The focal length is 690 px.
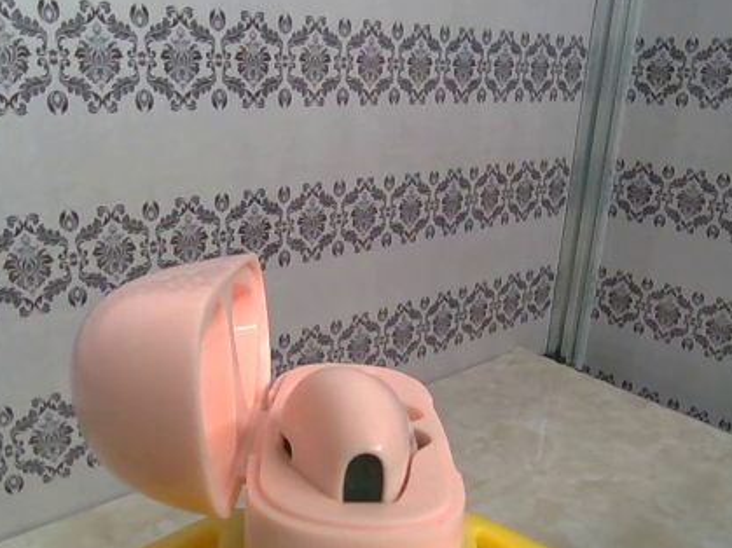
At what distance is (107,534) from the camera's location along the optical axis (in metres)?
0.496

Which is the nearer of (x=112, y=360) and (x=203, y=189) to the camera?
(x=112, y=360)

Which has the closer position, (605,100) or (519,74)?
(519,74)

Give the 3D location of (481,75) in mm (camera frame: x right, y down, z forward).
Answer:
(115, -198, 699)

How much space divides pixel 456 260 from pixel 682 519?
327mm

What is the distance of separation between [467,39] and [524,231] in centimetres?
24.2

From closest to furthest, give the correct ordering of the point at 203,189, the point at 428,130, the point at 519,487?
the point at 203,189 → the point at 519,487 → the point at 428,130

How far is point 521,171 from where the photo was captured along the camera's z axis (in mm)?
781

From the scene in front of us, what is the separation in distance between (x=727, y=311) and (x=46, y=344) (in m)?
0.680

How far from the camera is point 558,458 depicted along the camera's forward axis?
0.632m

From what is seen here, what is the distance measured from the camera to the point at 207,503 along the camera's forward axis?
6.1 cm

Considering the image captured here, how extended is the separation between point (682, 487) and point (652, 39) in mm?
477

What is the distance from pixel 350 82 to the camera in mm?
595

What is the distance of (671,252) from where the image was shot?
2.603 ft

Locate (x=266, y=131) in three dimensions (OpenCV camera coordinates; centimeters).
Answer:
(-8.0, -11.3, 55.2)

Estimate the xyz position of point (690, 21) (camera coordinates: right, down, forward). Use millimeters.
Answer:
(339, -263, 737)

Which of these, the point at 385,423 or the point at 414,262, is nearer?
the point at 385,423

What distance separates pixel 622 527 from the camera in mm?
538

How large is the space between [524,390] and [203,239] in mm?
406

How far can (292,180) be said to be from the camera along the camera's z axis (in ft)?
1.905

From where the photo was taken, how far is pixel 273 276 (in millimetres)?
592

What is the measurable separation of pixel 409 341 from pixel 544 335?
25.3 cm

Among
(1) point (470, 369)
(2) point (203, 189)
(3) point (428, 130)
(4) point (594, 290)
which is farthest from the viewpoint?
(4) point (594, 290)
